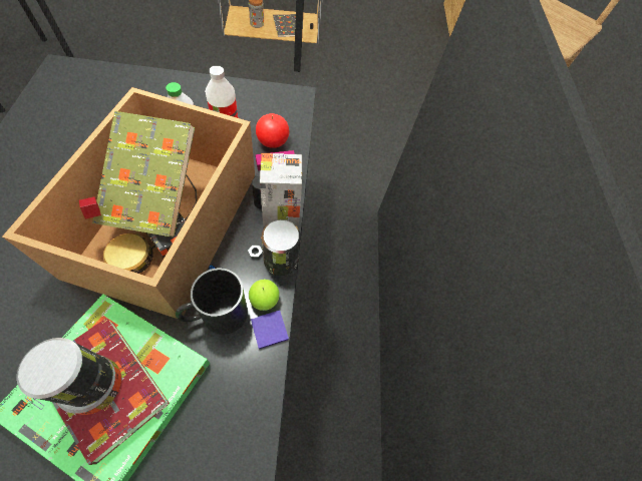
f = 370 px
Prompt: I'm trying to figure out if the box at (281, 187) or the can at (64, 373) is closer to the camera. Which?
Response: The can

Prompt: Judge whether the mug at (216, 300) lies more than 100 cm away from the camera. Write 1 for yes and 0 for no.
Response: 0

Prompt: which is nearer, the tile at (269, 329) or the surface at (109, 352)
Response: The surface at (109, 352)

